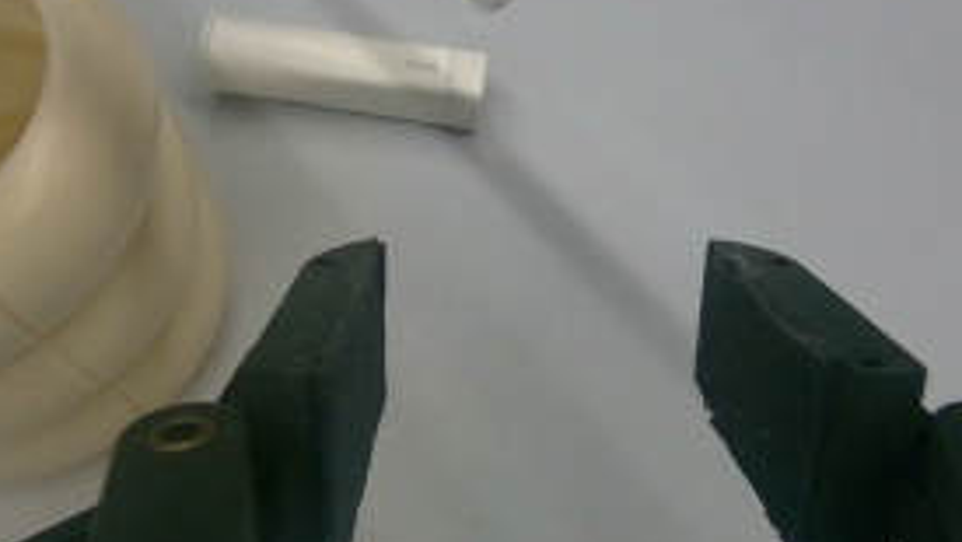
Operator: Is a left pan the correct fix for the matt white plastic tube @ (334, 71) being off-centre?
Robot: Yes.
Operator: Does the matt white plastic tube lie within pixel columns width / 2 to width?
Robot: No.
